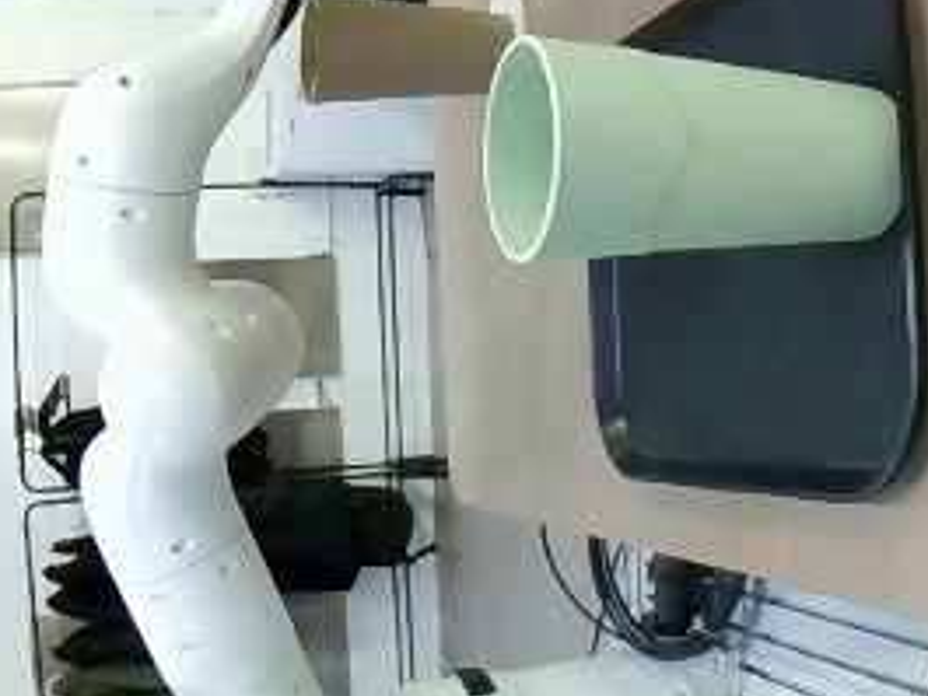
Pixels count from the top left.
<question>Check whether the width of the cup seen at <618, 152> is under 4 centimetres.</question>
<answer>no</answer>
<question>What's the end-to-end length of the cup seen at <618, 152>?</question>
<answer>approximately 17.2 centimetres</answer>
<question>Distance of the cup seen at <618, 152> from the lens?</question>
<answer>approximately 44.0 centimetres</answer>
